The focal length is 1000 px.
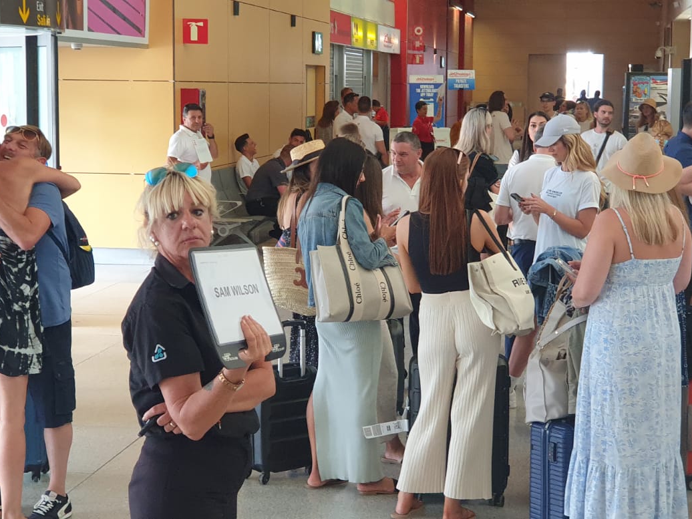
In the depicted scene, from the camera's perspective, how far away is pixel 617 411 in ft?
11.5

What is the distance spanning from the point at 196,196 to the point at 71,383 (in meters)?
1.91

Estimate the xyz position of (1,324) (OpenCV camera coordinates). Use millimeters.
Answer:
(-1269, 241, 3694)

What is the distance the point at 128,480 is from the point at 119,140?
22.6ft

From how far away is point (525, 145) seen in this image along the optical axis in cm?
991

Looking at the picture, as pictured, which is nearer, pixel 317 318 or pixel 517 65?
pixel 317 318

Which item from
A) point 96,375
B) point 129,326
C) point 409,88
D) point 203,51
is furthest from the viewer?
point 409,88

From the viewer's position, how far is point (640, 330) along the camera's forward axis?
3470 millimetres

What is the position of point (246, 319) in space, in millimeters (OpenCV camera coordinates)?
(-212, 128, 2124)

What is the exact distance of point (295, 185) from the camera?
15.7 feet

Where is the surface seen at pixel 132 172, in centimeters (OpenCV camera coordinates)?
(-234, -95, 1096)

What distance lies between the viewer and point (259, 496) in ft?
14.5

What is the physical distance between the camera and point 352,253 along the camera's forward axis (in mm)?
4117

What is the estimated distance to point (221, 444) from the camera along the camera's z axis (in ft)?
7.86

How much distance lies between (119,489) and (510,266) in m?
2.04

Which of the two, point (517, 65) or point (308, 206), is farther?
point (517, 65)

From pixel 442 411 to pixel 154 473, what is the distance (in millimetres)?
1865

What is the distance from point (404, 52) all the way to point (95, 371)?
21834 mm

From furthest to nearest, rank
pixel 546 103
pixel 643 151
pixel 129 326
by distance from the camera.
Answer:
pixel 546 103 → pixel 643 151 → pixel 129 326

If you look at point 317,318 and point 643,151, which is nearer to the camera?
point 643,151

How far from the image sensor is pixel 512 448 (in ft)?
16.6

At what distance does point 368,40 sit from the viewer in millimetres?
22791

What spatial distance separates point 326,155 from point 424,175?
1.74 feet
